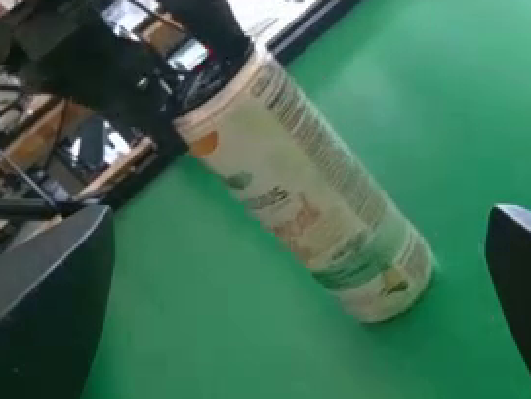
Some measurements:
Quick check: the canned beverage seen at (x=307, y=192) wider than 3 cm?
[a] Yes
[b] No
[a]
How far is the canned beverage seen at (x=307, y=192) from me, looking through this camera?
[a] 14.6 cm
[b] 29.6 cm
[b]
